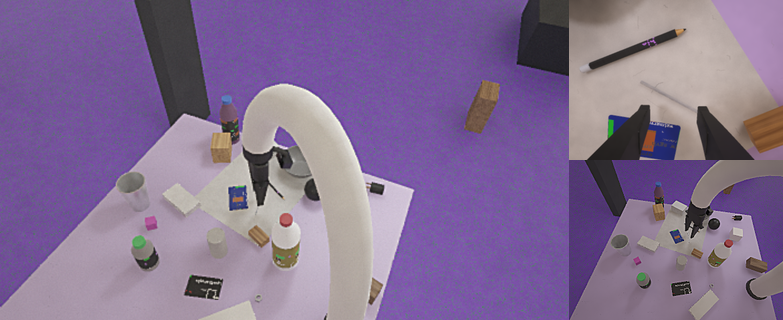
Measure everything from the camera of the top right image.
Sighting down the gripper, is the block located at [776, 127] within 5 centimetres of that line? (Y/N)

N.

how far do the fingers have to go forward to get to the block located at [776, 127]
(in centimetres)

0.8

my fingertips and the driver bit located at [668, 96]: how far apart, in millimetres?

31

